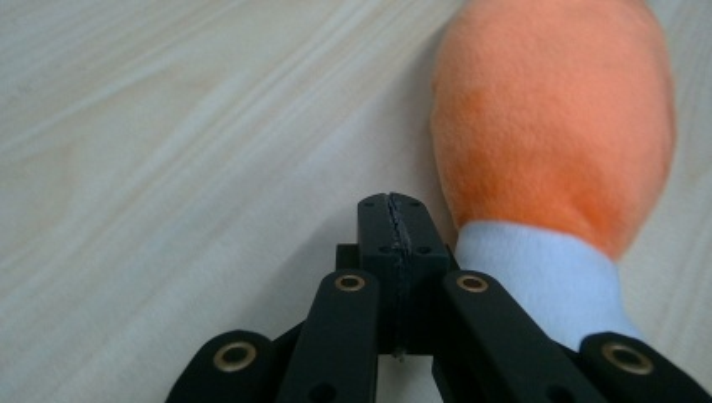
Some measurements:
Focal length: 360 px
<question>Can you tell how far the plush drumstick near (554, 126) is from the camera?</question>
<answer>I'd say 11.4 centimeters.</answer>
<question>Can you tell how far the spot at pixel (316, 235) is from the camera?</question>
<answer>I'd say 12.2 centimeters.</answer>
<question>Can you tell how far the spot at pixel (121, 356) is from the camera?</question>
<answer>I'd say 10.3 centimeters.</answer>
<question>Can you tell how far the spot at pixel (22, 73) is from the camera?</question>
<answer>I'd say 13.9 centimeters.</answer>
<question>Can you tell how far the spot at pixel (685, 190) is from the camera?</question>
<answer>I'd say 14.3 centimeters.</answer>
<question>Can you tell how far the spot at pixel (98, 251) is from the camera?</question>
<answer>I'd say 11.4 centimeters.</answer>
